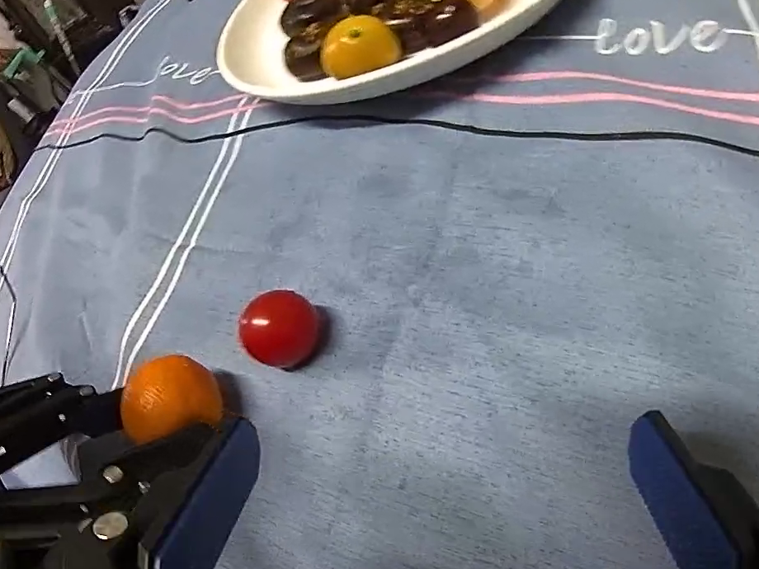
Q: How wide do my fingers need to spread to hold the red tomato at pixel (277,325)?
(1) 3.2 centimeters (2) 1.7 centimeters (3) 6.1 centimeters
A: 1
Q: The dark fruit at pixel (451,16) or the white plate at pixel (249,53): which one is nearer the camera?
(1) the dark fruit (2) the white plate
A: 1
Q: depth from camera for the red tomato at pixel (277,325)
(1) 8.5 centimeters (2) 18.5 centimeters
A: 2
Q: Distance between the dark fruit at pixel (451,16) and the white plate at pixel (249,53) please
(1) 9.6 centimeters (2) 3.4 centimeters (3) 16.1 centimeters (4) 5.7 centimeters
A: 3
